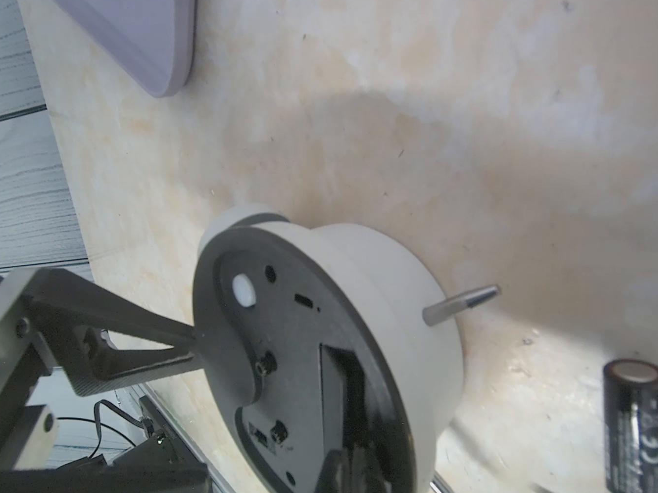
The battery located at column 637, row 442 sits 8 centimeters from the camera.
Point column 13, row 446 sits 13 centimeters from the camera.
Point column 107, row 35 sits 26 centimeters from the camera.
